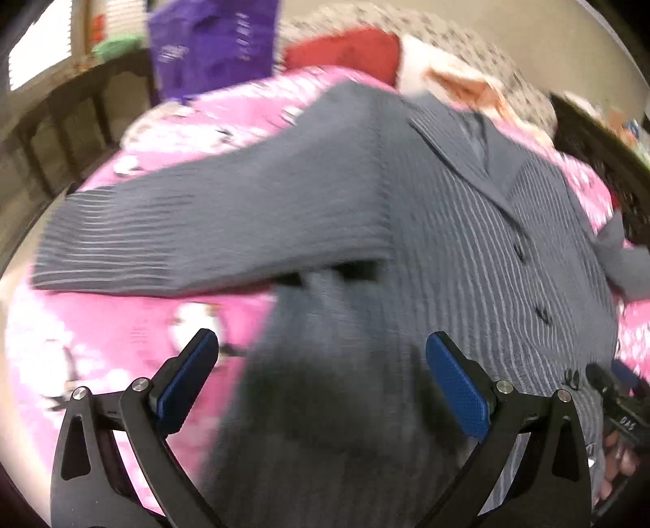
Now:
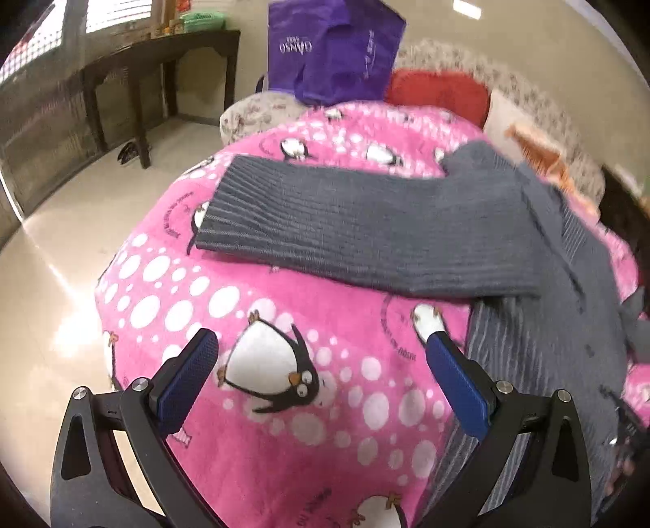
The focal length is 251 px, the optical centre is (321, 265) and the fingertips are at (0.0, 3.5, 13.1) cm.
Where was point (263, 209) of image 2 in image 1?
[66, 243]
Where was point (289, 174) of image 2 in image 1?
[106, 196]
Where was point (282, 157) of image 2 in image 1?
[116, 179]
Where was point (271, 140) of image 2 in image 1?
[110, 164]
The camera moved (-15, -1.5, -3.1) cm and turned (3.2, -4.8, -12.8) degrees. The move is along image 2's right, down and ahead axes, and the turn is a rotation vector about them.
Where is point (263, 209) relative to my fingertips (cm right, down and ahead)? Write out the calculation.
In image 1: (66, 243)
Lens distortion: too large to triangulate
Estimated depth ≈ 17.6 cm
Right of the camera ≈ -4.3 cm
Down from the camera ≈ -4.1 cm
From the fingertips = (right, down, depth) - fingertips = (-4.3, -4.1, 17.6) - (0.0, 3.5, 13.1) = (-4.3, -7.6, 4.5) cm
Between the fingers? no
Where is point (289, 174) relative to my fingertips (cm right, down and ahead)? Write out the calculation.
In image 1: (106, 196)
Lens distortion: too large to triangulate
Estimated depth ≈ 21.1 cm
Right of the camera ≈ -2.9 cm
Down from the camera ≈ -8.2 cm
From the fingertips = (right, down, depth) - fingertips = (-2.9, -8.2, 21.1) - (0.0, 3.5, 13.1) = (-2.9, -11.7, 8.0) cm
Between the fingers? no
